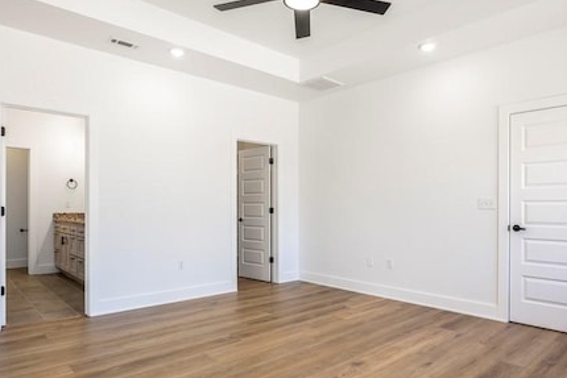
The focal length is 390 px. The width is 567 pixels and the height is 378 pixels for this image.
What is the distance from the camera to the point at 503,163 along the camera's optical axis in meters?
3.98

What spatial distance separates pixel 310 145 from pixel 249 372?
157 inches

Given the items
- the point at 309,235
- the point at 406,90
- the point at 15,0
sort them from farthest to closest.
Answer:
1. the point at 309,235
2. the point at 406,90
3. the point at 15,0

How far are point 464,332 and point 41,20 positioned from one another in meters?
4.84

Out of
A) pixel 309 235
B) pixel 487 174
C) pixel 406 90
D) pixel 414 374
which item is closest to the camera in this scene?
pixel 414 374

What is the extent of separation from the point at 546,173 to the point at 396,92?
2.01m

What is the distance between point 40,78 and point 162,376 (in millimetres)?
3131

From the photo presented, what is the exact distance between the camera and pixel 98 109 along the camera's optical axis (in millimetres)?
4378

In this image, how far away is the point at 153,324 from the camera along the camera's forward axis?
3.95 metres

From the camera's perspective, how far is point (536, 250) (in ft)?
12.3

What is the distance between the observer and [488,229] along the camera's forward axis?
13.4 ft

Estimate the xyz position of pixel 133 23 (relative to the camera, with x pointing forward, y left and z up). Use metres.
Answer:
(3.91, 1.44, 1.60)

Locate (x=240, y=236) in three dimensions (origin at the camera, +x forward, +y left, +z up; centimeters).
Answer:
(673, 72, -82)

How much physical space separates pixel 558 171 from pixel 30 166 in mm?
7998

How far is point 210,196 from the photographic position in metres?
5.27

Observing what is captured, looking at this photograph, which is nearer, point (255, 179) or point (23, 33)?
point (23, 33)

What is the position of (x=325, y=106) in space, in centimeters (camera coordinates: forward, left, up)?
(594, -64, 125)

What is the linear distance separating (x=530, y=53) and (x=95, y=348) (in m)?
4.87

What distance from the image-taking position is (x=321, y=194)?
5.99 meters

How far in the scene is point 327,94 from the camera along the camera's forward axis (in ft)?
19.2

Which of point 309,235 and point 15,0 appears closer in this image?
point 15,0

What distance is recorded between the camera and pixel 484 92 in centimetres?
417
